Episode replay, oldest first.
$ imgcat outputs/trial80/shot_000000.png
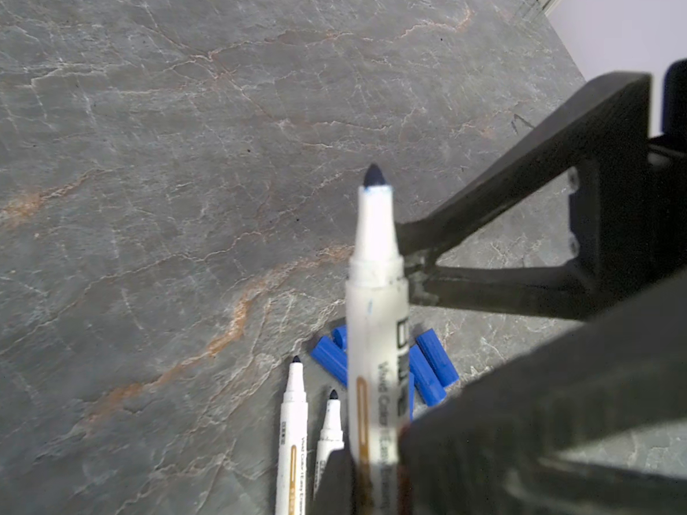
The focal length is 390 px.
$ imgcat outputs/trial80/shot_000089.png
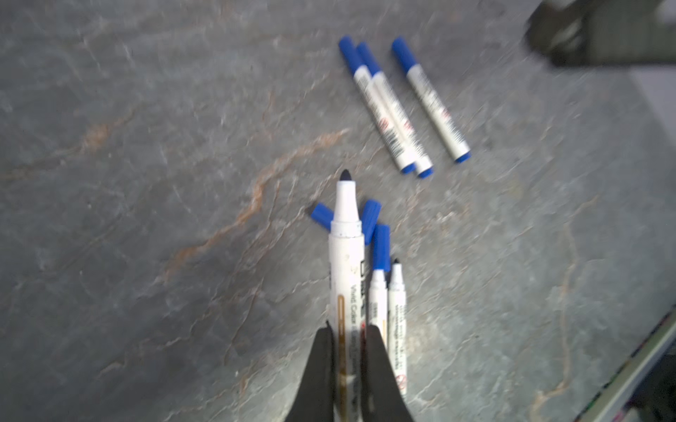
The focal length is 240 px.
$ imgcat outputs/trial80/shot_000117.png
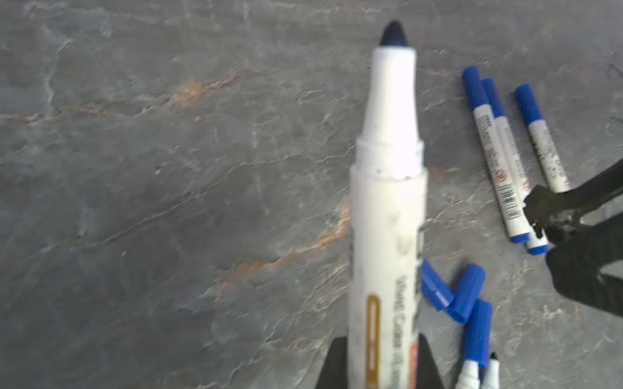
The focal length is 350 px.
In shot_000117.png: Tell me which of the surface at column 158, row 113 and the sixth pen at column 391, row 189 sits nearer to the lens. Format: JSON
{"answer": "sixth pen at column 391, row 189"}

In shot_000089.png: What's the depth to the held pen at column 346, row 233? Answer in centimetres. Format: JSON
{"answer_cm": 8.6}

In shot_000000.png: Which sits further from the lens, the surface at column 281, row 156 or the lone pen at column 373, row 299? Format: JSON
{"answer": "surface at column 281, row 156"}

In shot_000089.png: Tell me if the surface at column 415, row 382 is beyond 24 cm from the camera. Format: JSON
{"answer": false}

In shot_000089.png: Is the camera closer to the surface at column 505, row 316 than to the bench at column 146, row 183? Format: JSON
{"answer": false}

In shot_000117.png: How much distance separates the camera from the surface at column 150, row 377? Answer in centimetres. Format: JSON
{"answer_cm": 17.2}

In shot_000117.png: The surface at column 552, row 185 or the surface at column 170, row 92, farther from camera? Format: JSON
{"answer": "surface at column 552, row 185"}

